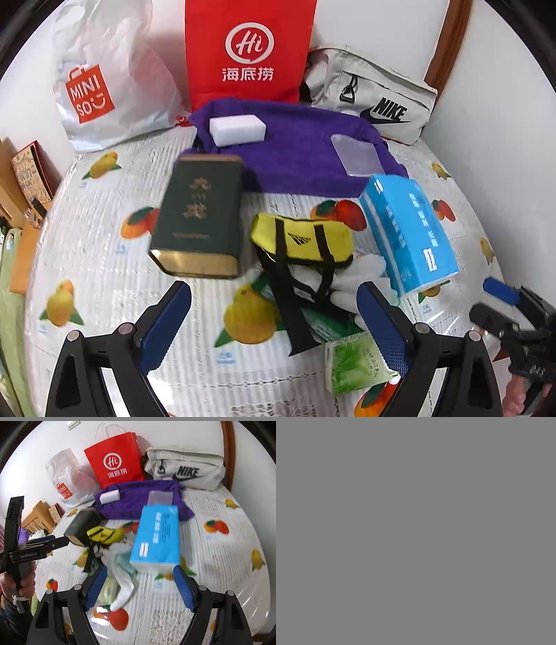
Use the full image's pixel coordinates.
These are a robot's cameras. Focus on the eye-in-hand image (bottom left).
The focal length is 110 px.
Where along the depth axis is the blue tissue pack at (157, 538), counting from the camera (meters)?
0.194m

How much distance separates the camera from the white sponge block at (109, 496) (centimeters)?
40.0cm

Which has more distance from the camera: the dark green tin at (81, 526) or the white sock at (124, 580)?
The dark green tin

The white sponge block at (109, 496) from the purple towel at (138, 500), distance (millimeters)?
121mm

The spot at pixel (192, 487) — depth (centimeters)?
37.4cm

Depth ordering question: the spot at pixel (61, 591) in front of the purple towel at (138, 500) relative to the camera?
Yes

